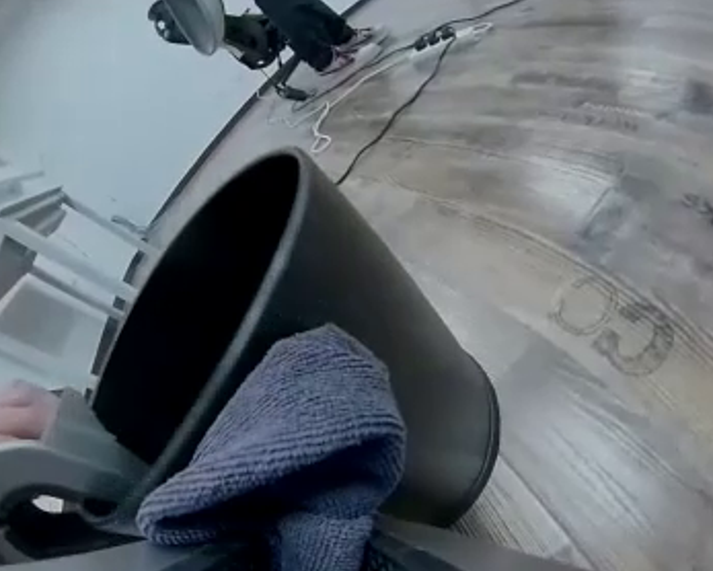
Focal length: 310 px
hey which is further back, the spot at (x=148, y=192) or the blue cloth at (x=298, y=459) the spot at (x=148, y=192)
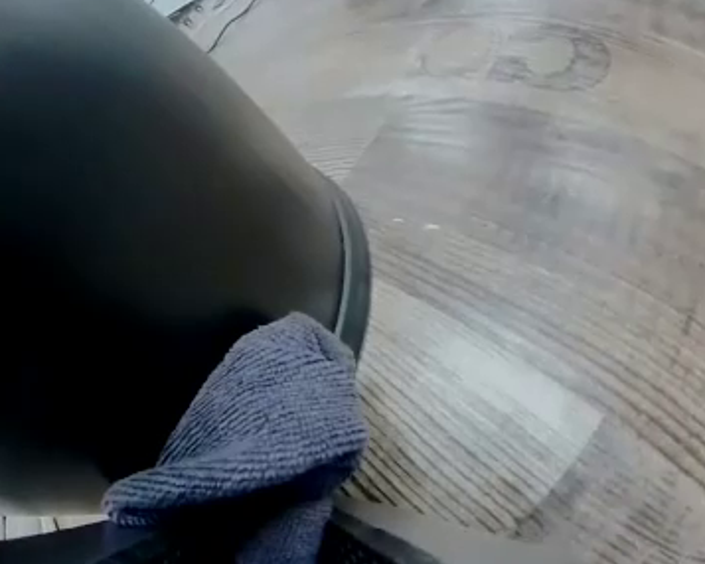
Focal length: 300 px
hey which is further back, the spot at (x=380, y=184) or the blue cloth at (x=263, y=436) the spot at (x=380, y=184)
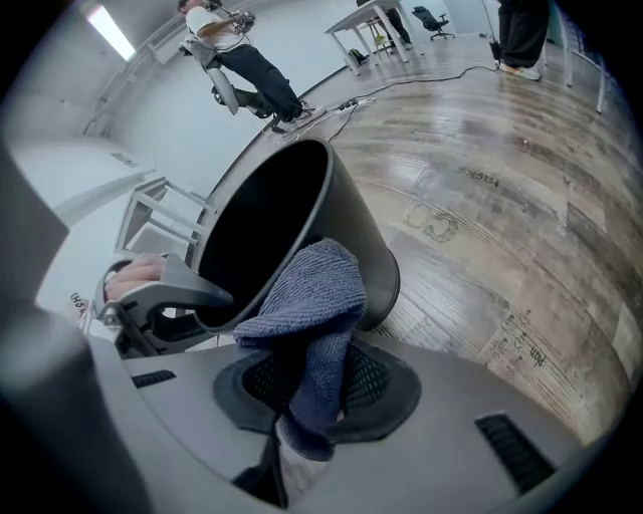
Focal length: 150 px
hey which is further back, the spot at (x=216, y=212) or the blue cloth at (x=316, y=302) the spot at (x=216, y=212)
